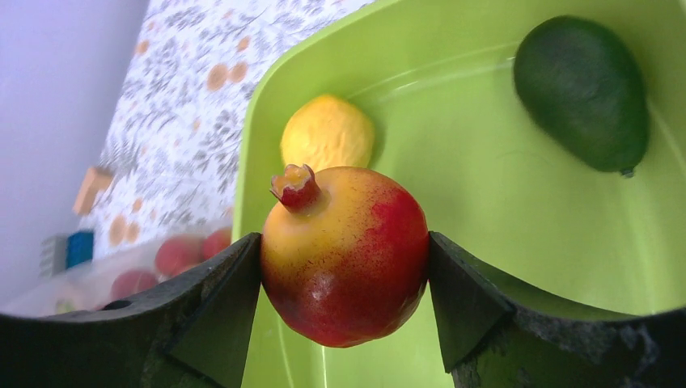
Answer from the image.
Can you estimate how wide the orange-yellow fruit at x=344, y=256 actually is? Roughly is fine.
About 6 centimeters.

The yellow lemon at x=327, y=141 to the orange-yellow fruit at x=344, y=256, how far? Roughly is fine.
About 15 centimeters.

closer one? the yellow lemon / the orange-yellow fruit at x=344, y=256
The orange-yellow fruit.

